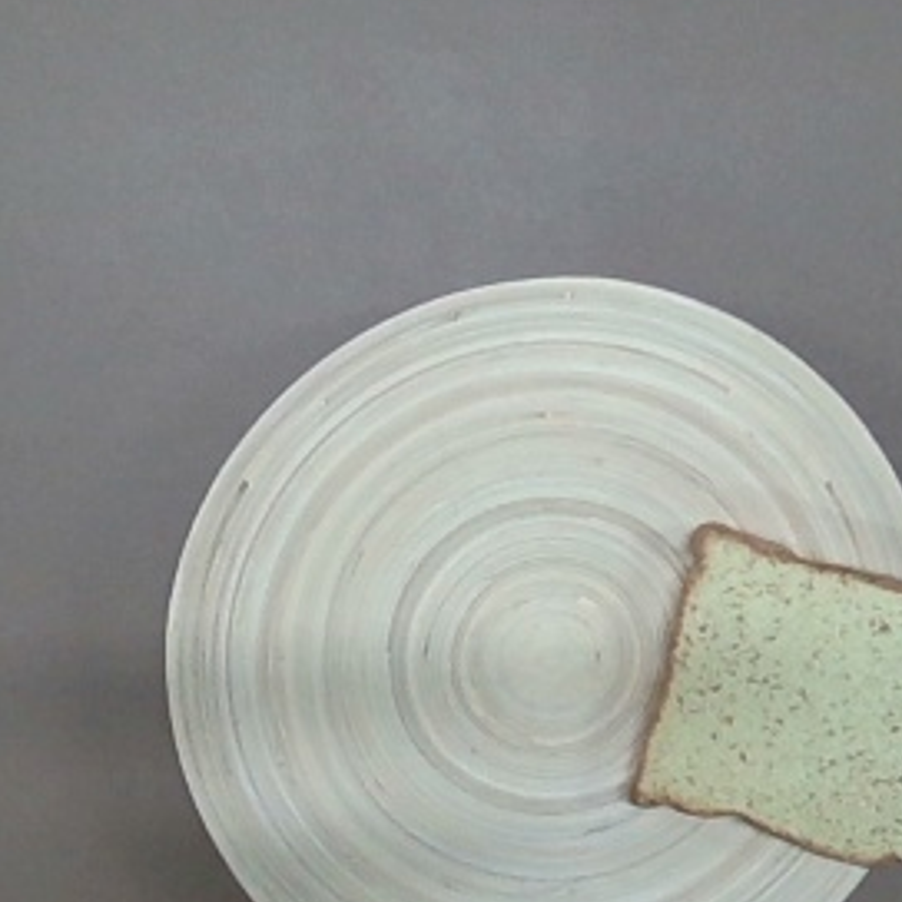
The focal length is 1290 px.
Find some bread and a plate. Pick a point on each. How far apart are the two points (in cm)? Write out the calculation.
Bread: pixel (843, 744), depth ≈ 49.3 cm
Plate: pixel (452, 684), depth ≈ 52.6 cm
Offset in the image plane ≈ 15.1 cm
Depth offset = 52.6 - 49.3 = 3.3 cm
Total distance = sqrt(offset in the image plane^2 + depth offset^2) = sqrt(15.1^2 + 3.3^2) = 15.5 cm
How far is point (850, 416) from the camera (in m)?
0.484
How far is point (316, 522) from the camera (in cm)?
50.2
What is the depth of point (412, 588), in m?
0.517
